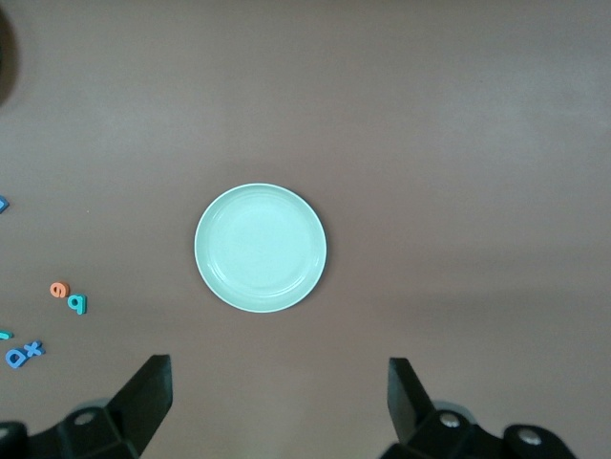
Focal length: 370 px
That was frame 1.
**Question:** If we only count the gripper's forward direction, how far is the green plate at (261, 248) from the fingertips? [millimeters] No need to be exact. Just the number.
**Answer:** 409

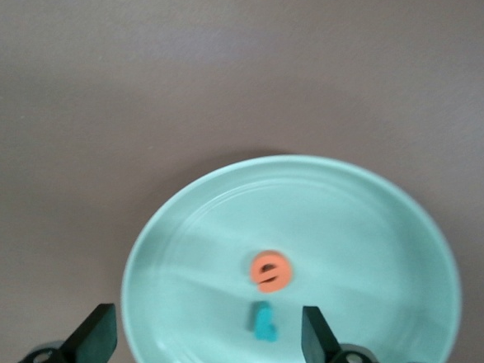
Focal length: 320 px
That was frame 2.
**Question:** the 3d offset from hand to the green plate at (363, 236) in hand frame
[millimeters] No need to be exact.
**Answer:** 89 to the right, then 33 up, then 31 forward

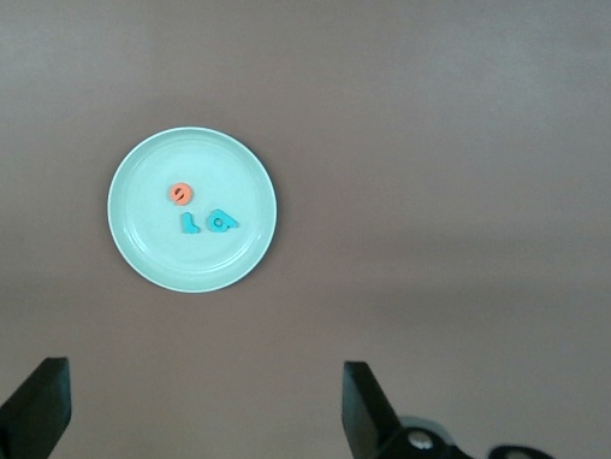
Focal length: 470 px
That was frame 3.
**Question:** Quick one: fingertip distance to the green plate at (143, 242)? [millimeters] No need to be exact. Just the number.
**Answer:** 421

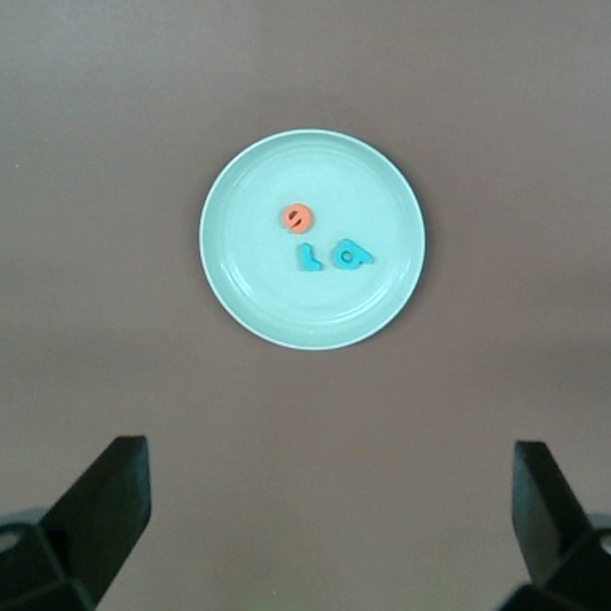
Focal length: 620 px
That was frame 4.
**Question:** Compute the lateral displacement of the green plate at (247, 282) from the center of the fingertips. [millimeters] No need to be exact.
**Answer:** 105 to the left

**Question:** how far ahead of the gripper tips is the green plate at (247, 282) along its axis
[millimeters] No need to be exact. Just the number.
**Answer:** 405

